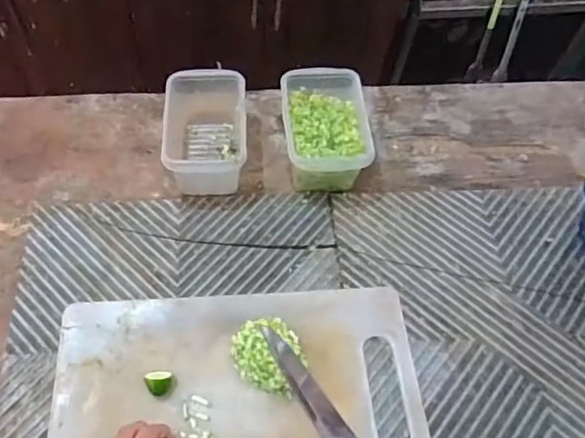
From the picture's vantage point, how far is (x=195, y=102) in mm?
834

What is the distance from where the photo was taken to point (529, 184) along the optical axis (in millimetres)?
788

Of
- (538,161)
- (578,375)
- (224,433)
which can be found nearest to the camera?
(224,433)

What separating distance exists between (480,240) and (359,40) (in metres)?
0.795

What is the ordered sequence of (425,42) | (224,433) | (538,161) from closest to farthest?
(224,433) → (538,161) → (425,42)

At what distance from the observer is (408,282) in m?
0.701

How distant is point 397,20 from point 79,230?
0.967 meters

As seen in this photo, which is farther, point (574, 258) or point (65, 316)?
point (574, 258)

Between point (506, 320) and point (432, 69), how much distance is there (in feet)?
3.183

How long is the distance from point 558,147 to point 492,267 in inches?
8.97

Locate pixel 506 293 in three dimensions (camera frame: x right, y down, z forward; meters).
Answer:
(0.253, 0.087, 0.708)

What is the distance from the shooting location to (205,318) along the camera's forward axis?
0.657 m

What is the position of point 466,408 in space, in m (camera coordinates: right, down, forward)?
(0.182, 0.200, 0.634)

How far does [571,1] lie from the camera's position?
57.43 inches

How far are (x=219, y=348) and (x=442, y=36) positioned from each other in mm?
1128

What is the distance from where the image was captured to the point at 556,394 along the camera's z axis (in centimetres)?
65.3

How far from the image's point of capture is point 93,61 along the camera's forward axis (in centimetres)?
136.0

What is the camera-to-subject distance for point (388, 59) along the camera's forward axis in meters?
1.456

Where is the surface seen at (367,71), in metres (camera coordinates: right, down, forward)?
(0.191, -0.390, 1.455)

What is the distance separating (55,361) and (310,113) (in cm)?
44.4

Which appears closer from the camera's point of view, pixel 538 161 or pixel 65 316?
pixel 65 316

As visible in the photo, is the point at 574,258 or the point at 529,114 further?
the point at 529,114

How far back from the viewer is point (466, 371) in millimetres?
655
